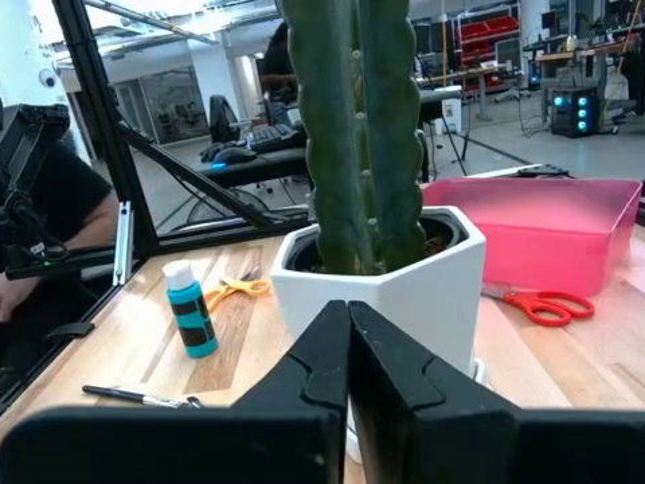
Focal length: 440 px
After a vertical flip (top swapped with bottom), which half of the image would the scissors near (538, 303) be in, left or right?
right
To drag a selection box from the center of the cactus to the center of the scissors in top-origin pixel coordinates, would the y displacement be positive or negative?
positive
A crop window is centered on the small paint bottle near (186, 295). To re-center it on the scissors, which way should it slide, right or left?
right
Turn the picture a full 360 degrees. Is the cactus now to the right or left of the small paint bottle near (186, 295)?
right
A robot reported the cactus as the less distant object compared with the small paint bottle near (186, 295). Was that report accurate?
yes
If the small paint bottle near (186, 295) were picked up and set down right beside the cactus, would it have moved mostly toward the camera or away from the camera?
toward the camera
